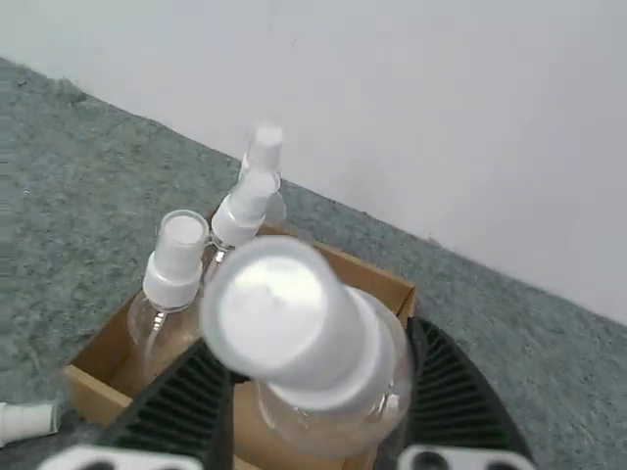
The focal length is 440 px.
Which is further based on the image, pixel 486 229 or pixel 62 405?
pixel 486 229

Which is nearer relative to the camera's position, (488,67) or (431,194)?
(488,67)

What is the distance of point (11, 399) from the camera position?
257 mm

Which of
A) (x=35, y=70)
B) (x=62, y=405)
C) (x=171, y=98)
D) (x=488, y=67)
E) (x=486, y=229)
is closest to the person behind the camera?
(x=62, y=405)

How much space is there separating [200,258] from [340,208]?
0.874 feet

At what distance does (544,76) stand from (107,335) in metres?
0.334

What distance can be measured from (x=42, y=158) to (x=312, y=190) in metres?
0.253

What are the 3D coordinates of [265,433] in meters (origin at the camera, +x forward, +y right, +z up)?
(0.266, -0.034, -0.119)

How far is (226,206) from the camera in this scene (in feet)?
0.731

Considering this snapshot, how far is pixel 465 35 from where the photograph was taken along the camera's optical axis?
0.320 meters

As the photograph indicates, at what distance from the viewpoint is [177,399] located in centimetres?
8.9

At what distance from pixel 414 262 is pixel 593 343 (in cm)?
16.5

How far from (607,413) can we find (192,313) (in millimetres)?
318

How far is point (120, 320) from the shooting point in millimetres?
261

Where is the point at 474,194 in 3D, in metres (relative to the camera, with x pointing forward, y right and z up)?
(0.392, 0.134, 0.037)

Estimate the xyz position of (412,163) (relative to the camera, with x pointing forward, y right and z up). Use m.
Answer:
(0.397, 0.081, 0.065)

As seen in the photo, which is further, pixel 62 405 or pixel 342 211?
pixel 342 211

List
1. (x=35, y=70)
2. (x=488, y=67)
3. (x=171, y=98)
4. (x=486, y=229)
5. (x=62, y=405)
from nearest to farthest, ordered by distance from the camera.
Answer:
(x=62, y=405)
(x=488, y=67)
(x=486, y=229)
(x=171, y=98)
(x=35, y=70)

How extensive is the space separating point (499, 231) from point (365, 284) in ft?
0.509

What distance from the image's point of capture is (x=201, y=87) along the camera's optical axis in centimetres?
43.6

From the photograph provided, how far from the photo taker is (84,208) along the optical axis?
1.232 ft

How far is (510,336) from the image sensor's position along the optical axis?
0.368 metres

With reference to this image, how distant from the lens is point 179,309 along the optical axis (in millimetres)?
208
